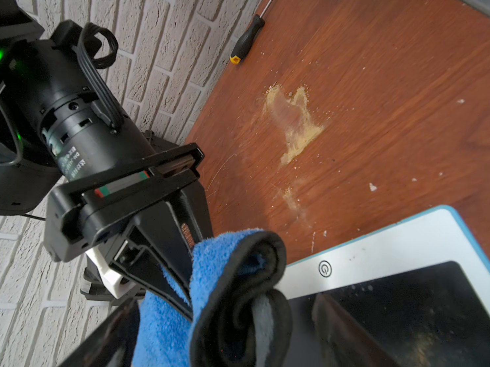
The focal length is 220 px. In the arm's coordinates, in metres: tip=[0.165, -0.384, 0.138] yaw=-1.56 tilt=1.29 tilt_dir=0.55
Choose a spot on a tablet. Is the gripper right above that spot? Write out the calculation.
Tablet: pixel (413, 278)
Going straight down, the gripper lands at: (390, 303)
Offset right in the image ≈ 0.018 m
Offset up in the image ≈ 0.013 m
Image right, in the arm's axes = (cos(yaw), sin(yaw)) = (cos(-1.56), sin(-1.56)) = (0.011, -1.000)
Image up, in the arm's axes = (-sin(yaw), cos(yaw)) = (1.000, 0.011)
Move = offset right × image right + offset up × image up = 0.018 × (0.011, -1.000) + 0.013 × (1.000, 0.011) = (0.013, -0.018) m
Target = tip + move = (0.165, -0.384) + (0.013, -0.018) = (0.178, -0.402) m
Distance to move = √(0.013² + (-0.018)²) = 0.022 m
Lined up (within 0.02 m)? 0.022 ≥ 0.02, so no
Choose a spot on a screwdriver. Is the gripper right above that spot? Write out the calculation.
Screwdriver: pixel (244, 43)
Going straight down, the gripper lands at: (390, 303)
Offset right in the image ≈ -0.102 m
Offset up in the image ≈ 0.387 m
Image right, in the arm's axes = (cos(yaw), sin(yaw)) = (cos(-1.56), sin(-1.56)) = (0.011, -1.000)
Image up, in the arm's axes = (-sin(yaw), cos(yaw)) = (1.000, 0.011)
Move = offset right × image right + offset up × image up = -0.102 × (0.011, -1.000) + 0.387 × (1.000, 0.011) = (0.386, 0.106) m
Target = tip + move = (0.165, -0.384) + (0.386, 0.106) = (0.551, -0.278) m
Distance to move = √(0.386² + 0.106²) = 0.400 m
Lined up (within 0.02 m)? 0.400 ≥ 0.02, so no
